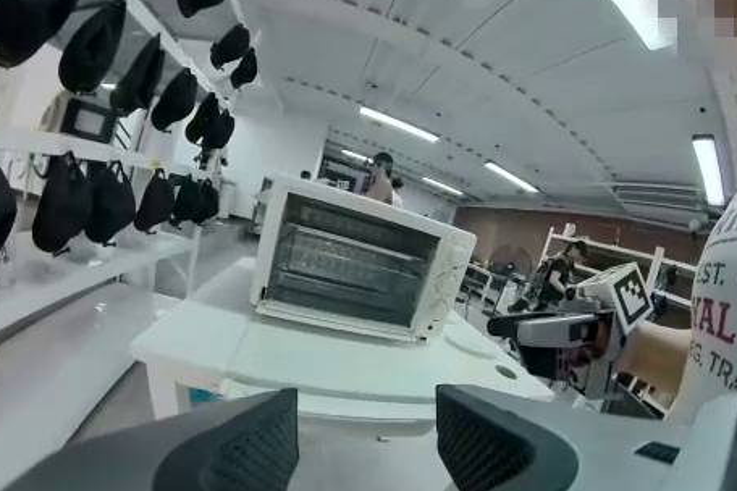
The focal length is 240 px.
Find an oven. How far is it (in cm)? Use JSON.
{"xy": [354, 259], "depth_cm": 50.4}
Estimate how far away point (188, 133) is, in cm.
91.2
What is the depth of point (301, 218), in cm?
46.3
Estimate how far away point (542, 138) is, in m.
2.611
